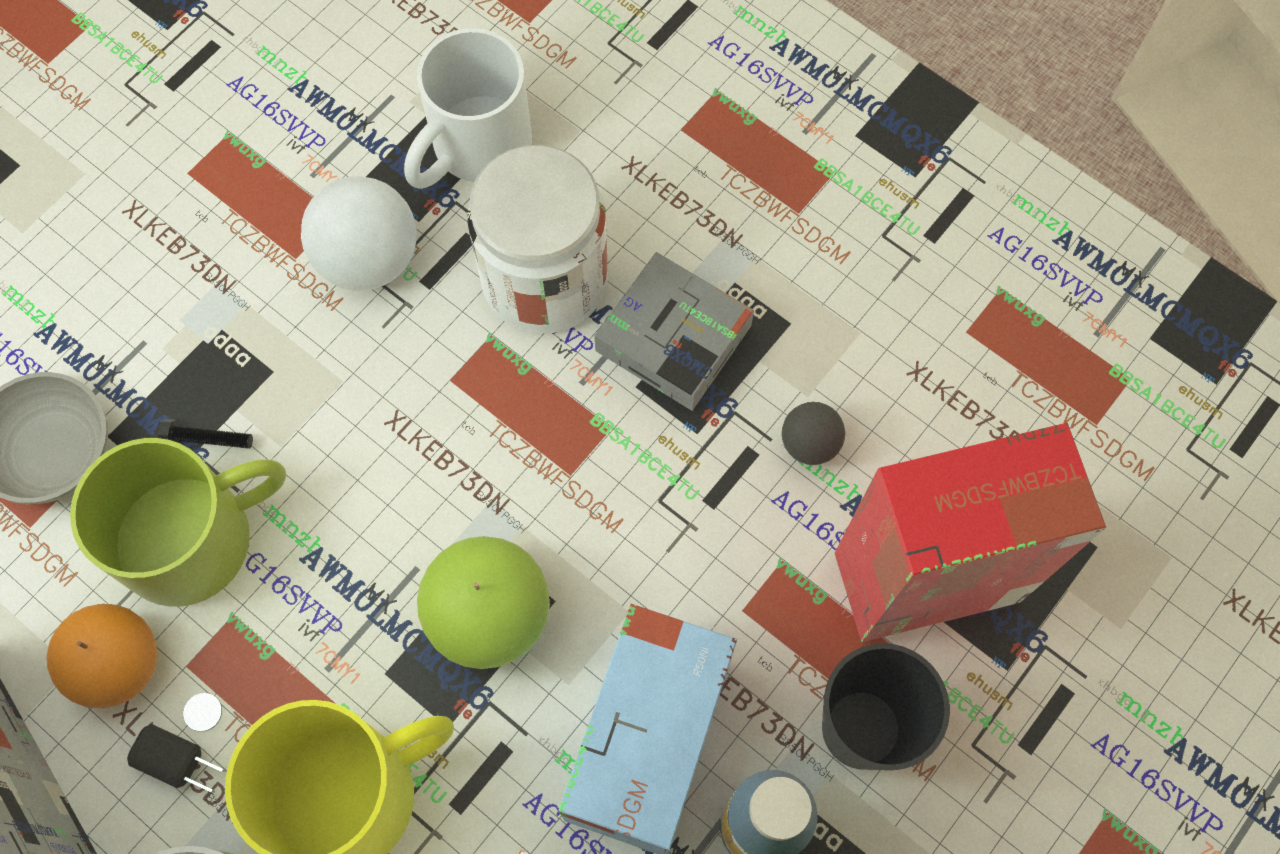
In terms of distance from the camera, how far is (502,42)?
0.937 m

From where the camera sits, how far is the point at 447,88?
3.230ft

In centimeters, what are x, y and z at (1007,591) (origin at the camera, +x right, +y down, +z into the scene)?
(21.4, 9.6, 84.3)

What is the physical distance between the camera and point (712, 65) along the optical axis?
102.4 cm

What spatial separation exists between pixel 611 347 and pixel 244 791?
34.6 centimetres

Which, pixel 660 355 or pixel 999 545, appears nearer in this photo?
pixel 999 545

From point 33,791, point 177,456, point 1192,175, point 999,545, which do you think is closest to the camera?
point 999,545

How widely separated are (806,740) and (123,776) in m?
0.406

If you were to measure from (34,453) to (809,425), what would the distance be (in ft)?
1.609

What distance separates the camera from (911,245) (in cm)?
97.7

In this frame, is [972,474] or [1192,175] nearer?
[972,474]

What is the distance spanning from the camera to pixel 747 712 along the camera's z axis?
0.873 m

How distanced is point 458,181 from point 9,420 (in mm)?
329

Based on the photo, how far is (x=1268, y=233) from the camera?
70.80 inches

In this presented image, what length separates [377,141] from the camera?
1.003 metres

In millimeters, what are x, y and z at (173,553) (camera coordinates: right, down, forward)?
(-290, 79, 901)

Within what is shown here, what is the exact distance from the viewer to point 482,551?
0.838 meters
